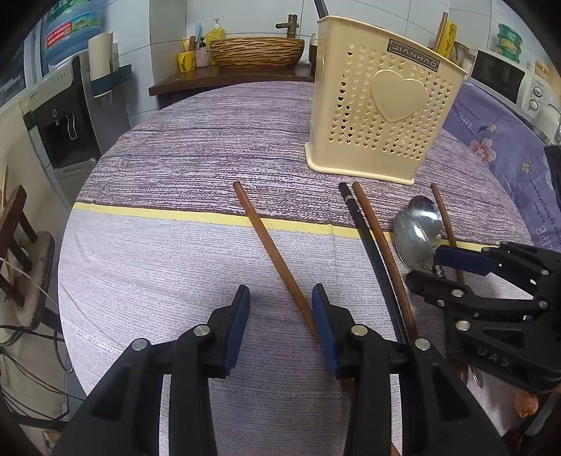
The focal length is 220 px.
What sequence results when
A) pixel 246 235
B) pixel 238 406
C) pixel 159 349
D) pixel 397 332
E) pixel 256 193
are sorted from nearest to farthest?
pixel 159 349
pixel 238 406
pixel 397 332
pixel 246 235
pixel 256 193

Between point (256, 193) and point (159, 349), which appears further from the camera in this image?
point (256, 193)

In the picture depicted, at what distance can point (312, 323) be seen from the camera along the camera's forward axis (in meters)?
0.120

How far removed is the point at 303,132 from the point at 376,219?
0.166m

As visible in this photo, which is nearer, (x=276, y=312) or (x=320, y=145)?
(x=276, y=312)

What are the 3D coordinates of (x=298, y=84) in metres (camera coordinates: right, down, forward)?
(0.045, -0.396, 0.464)

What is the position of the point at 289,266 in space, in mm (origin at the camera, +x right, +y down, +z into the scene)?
(6, 21, 145)

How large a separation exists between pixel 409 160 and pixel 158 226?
25.5cm

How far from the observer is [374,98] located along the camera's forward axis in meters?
0.143

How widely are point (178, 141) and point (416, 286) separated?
0.998ft

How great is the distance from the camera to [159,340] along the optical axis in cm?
10.5

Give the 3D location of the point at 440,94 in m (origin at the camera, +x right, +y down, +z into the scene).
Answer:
(0.148, -0.131, 0.124)

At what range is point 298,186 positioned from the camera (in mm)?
197

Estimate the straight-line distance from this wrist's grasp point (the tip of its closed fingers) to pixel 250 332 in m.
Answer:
0.032

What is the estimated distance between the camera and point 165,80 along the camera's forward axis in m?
0.609

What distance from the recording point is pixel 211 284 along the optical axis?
132 mm

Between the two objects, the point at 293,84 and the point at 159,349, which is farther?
the point at 293,84

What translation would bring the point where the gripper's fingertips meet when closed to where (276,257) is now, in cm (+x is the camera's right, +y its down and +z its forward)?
(-0.3, -2.0, 1.6)

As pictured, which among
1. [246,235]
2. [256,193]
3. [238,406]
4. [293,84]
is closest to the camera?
[238,406]

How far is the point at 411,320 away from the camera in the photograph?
0.119 metres

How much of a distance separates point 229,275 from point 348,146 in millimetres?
159

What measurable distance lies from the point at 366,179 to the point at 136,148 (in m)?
0.300

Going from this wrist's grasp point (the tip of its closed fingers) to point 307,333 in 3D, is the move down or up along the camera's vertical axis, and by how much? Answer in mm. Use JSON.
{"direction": "down", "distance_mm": 23}

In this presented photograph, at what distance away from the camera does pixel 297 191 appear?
193mm

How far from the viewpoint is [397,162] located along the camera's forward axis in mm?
198

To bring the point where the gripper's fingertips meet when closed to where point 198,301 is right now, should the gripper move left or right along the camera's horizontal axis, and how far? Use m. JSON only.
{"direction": "left", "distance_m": 0.052}

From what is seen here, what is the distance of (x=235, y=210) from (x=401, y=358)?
0.505ft
